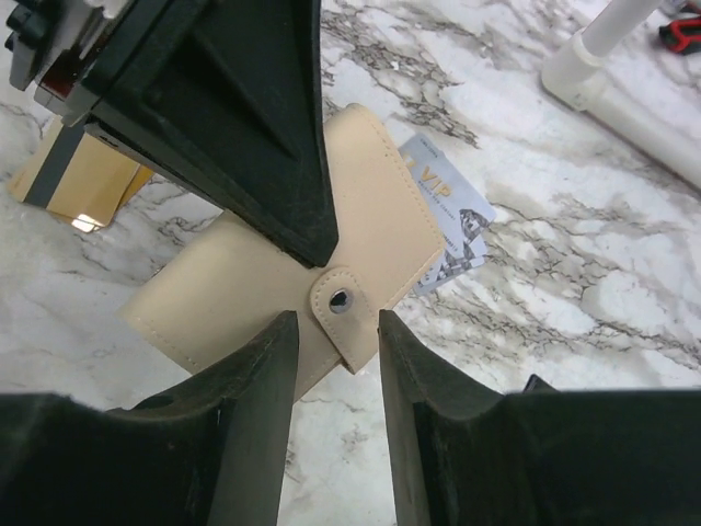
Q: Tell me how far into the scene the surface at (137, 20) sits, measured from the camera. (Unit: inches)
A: about 3.4 in
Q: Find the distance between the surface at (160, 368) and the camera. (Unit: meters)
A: about 0.246 m
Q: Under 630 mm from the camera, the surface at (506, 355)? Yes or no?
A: yes
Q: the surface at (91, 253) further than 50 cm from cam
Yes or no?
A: no
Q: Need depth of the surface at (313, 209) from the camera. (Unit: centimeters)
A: about 13.7 cm
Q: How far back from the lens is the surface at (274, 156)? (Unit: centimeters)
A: about 12.6 cm
